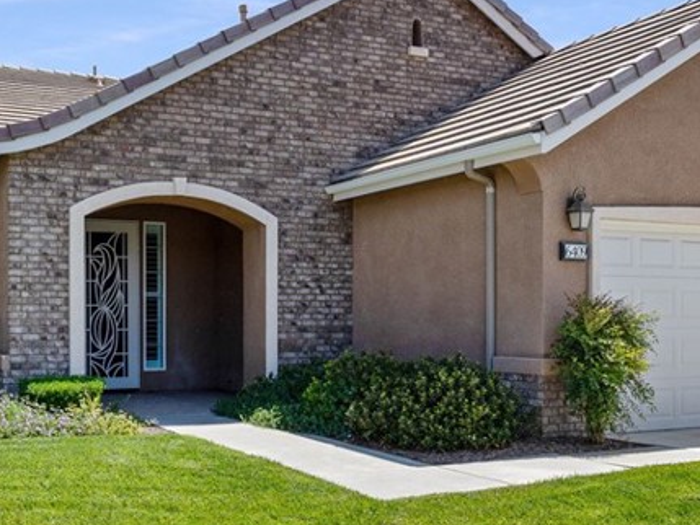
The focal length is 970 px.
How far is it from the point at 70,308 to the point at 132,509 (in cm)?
658

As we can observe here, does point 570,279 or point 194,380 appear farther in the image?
point 194,380

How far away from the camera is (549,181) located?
454 inches

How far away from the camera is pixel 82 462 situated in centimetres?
881

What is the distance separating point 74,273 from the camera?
13.2 metres

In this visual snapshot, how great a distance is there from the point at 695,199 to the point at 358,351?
5097 mm

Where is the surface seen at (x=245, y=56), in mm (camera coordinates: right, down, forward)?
(-1585, -3068, 14648)

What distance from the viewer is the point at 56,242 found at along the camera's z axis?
42.8ft

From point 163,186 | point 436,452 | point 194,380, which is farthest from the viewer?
point 194,380

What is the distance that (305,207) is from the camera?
1495cm

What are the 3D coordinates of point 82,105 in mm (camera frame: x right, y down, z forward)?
(-3645, -2141, 13053)

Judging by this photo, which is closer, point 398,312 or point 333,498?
point 333,498

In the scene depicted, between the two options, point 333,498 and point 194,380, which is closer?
point 333,498

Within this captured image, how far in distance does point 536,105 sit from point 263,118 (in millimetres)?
4180

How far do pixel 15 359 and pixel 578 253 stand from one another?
7342mm

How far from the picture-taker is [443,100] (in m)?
16.3

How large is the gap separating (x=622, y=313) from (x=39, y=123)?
25.3 feet

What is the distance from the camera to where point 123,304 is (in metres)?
16.1

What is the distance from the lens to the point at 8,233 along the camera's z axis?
12.8m

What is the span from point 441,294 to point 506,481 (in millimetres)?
4616

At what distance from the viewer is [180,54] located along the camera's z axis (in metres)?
13.8

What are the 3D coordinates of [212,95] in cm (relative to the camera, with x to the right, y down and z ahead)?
(-204, -245, 1435)

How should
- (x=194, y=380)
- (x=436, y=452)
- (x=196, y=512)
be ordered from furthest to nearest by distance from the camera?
(x=194, y=380) > (x=436, y=452) > (x=196, y=512)
